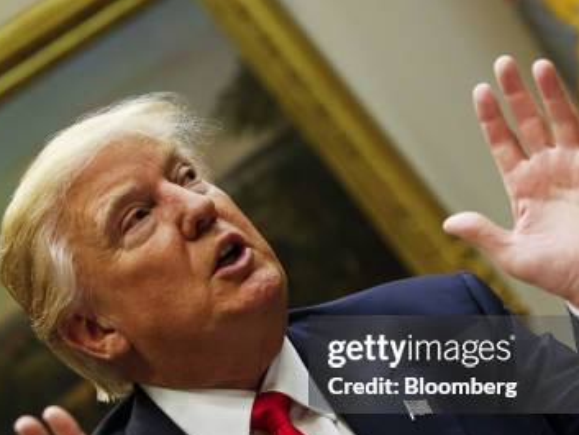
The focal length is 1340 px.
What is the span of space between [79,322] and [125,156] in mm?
208

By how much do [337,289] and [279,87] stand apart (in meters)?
0.45

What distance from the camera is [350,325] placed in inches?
65.5

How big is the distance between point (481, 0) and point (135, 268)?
5.76 ft

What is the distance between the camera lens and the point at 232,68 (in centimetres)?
286

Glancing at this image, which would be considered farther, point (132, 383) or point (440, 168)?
point (440, 168)

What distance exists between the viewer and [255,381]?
158 cm

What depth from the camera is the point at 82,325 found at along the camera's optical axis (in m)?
1.61

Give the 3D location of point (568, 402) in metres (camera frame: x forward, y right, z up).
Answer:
(1.62, 0.33, -0.22)

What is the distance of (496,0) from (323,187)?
0.65 metres

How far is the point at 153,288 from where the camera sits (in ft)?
5.14

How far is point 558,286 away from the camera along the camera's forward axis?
59.9 inches

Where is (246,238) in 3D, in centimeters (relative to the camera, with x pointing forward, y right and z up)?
(158, -5, -3)

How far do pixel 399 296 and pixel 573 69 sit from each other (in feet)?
4.91

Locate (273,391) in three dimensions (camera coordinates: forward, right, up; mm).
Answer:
(1576, -19, -205)

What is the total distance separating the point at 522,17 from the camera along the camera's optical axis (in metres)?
3.09

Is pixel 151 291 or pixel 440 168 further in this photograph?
pixel 440 168

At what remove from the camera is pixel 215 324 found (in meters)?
1.55

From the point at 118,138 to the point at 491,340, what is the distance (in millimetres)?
512

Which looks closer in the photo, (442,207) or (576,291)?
(576,291)

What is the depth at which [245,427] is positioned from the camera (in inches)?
61.2
